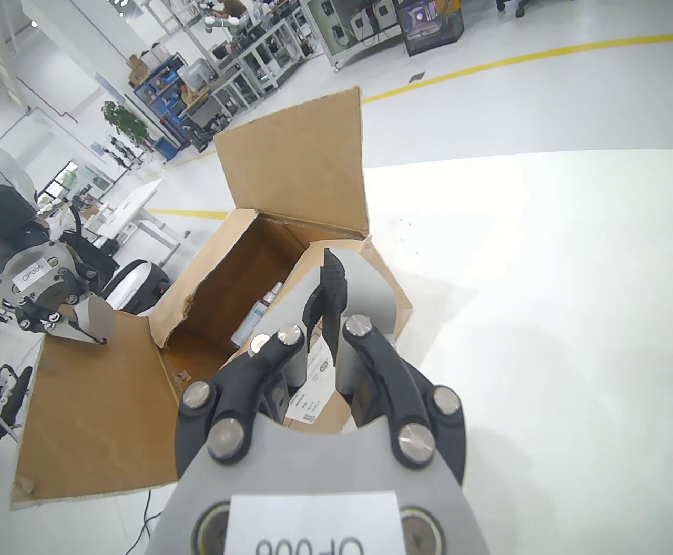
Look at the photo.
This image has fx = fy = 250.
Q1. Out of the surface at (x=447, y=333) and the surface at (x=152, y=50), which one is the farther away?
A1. The surface at (x=152, y=50).

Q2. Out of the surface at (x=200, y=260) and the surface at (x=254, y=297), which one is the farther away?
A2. The surface at (x=254, y=297).

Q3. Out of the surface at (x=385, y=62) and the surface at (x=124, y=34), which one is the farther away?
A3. The surface at (x=124, y=34).

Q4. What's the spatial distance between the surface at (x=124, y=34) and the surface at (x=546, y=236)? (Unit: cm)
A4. 670.3 centimeters.

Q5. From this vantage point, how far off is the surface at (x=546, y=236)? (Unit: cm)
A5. 29.9 centimeters.

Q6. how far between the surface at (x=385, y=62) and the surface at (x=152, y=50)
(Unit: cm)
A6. 436.2 centimeters.

